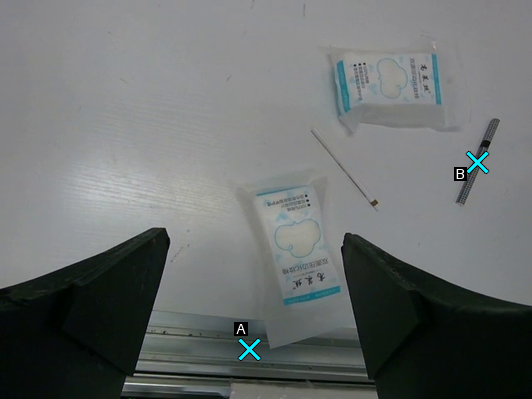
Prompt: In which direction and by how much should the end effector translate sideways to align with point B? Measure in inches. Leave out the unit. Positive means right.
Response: 11.0

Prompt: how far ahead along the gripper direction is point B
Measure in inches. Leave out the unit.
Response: 9.0

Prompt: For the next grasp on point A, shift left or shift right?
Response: left

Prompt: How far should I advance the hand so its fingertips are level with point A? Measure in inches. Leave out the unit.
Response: 1.0

